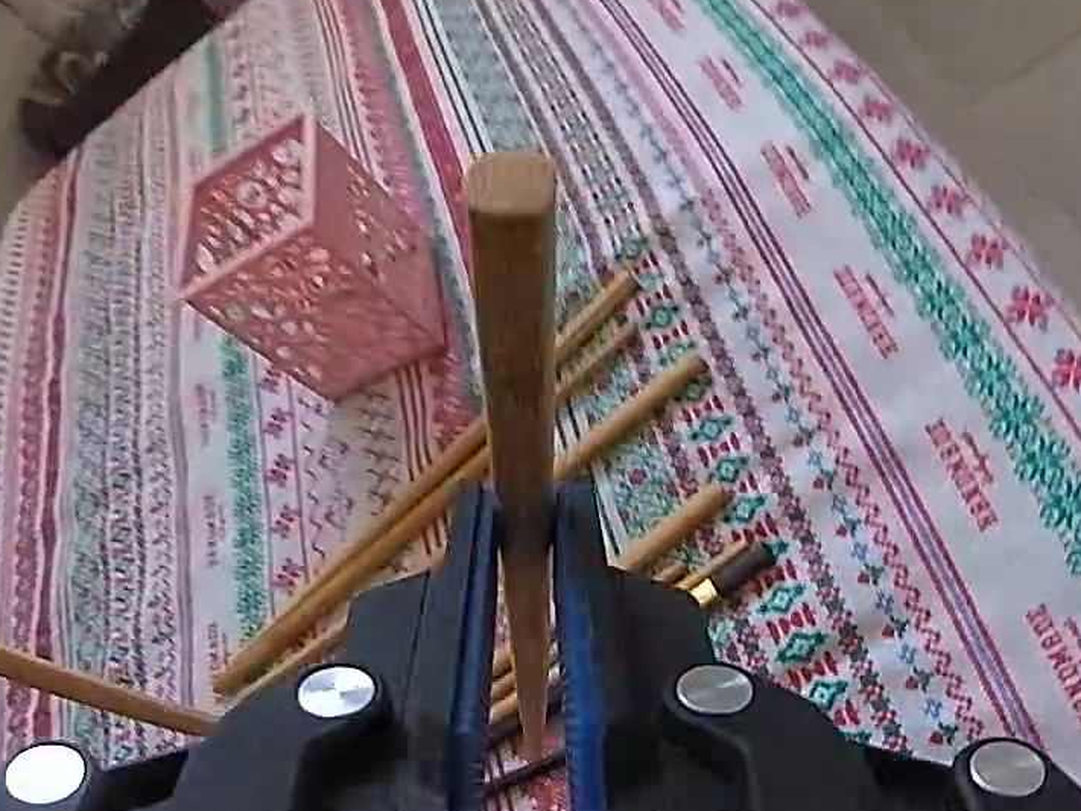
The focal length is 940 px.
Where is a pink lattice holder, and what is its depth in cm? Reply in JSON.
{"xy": [309, 260], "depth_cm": 36.5}
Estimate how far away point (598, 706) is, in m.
0.076
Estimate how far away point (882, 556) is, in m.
0.267
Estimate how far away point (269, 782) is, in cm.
6.3
